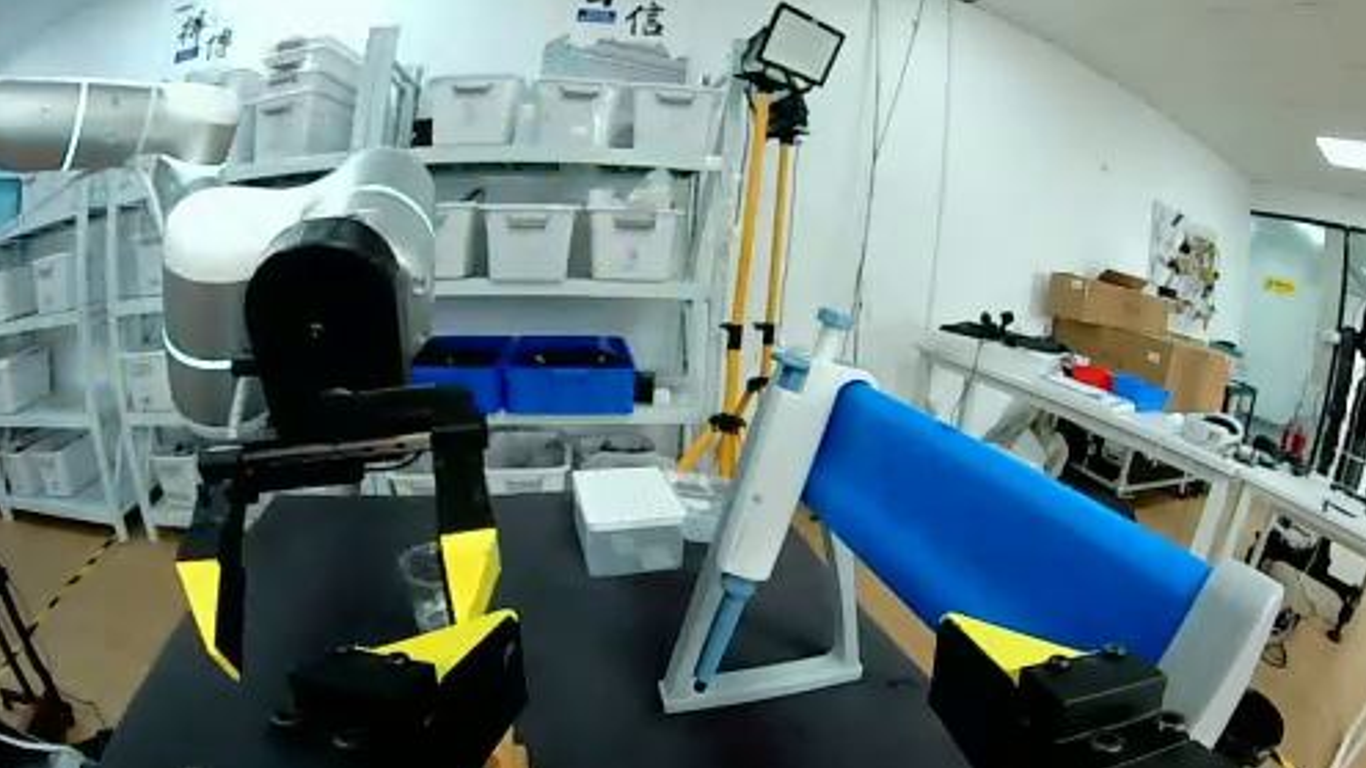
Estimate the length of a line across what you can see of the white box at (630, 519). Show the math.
True span ≈ 10.8 cm
Edge pixels: (576, 524), (683, 515)
Span in the image = √((683 − 576)² + (524 − 515)²) = 107 px
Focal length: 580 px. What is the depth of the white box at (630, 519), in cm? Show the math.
Depth = focal length × true span / span in the image = 580 × 10.8 / 107 = 58.5 cm
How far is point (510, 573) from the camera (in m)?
0.550
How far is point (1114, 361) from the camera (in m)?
2.619
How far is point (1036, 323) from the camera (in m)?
3.045
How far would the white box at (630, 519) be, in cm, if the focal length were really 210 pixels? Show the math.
Depth = focal length × true span / span in the image = 210 × 10.8 / 107 = 21.2 cm
